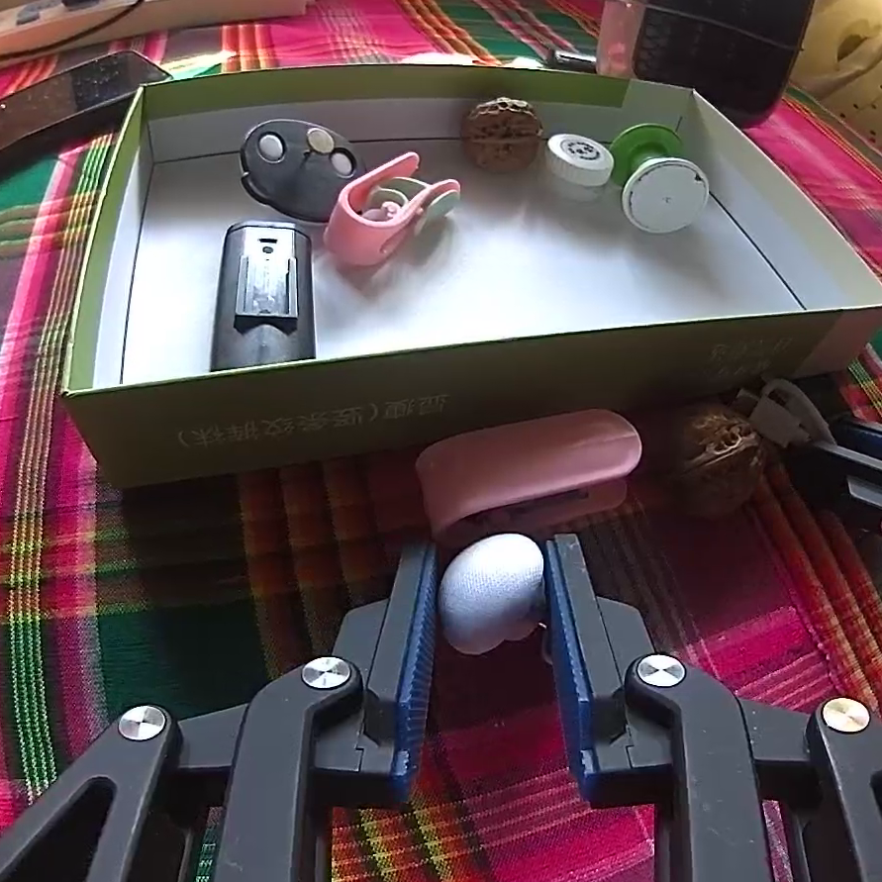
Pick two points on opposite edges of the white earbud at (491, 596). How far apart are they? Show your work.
Actual span ≈ 2.2 cm
Edge pixels: (487, 538), (495, 649)
Span in the image = √((495 - 487)² + (649 - 538)²) = 111 px
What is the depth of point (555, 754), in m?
0.111
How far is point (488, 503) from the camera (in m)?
0.121
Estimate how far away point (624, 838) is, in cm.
10.0
